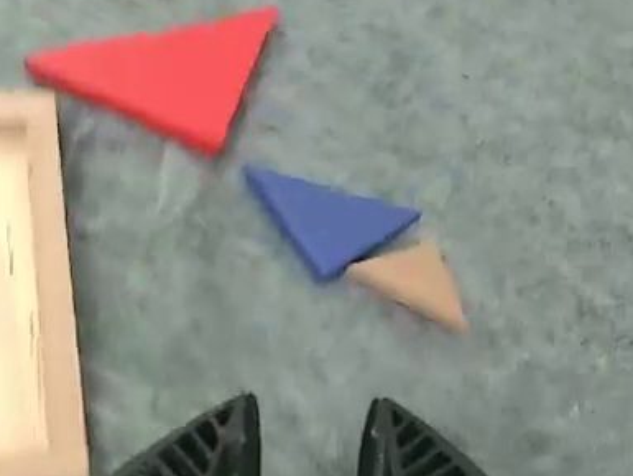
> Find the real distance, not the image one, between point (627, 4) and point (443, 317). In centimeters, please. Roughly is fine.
The direct distance between point (627, 4) and point (443, 317) works out to 20 cm.
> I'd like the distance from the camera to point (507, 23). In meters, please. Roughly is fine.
Looking through the camera, point (507, 23) is about 0.34 m away.
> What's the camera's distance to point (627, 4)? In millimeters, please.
Point (627, 4) is at a depth of 365 mm.
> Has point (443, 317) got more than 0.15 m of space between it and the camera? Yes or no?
yes
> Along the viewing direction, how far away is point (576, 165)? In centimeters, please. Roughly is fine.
The camera is separated from point (576, 165) by 32 cm.
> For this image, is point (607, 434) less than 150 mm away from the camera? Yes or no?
no
